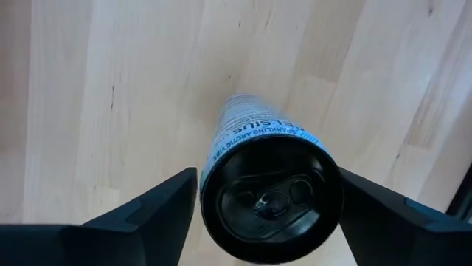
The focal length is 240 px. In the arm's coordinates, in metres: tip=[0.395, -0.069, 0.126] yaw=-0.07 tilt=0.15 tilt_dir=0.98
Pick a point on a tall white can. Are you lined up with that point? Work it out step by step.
Tall white can: pixel (267, 185)
Where the gripper would land: (260, 177)
Offset right in the image ≈ -0.001 m
Offset up in the image ≈ 0.006 m, ignoring height (the point only appears below the landing spot because of the viewpoint)
Image right, in the arm's axes = (cos(yaw), sin(yaw)) = (cos(-0.07), sin(-0.07)) = (0.998, -0.070)
Image up, in the arm's axes = (-sin(yaw), cos(yaw)) = (0.070, 0.998)
Move = offset right · image right + offset up · image up = -0.001 · (0.998, -0.070) + 0.006 · (0.070, 0.998) = (-0.001, 0.006) m
Target = tip + move = (0.395, -0.069) + (-0.001, 0.006) = (0.394, -0.063) m
Length of the move = √((-0.001)² + 0.006²) = 0.006 m
Lined up (within 0.02 m)? 0.006 < 0.02, so yes
